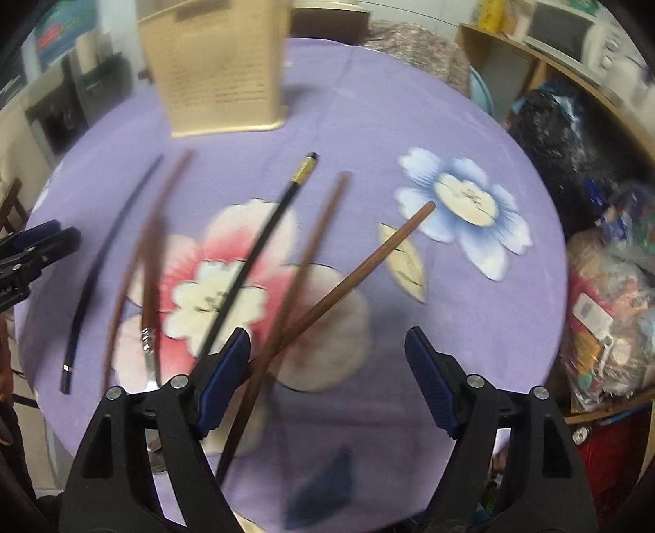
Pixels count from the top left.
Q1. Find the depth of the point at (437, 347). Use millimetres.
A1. 131

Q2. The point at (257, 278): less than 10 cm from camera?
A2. no

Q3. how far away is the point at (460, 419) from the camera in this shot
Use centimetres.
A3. 6

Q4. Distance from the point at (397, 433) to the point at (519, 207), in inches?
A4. 9

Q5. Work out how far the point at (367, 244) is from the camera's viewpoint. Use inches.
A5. 6

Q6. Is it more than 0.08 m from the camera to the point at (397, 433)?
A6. yes

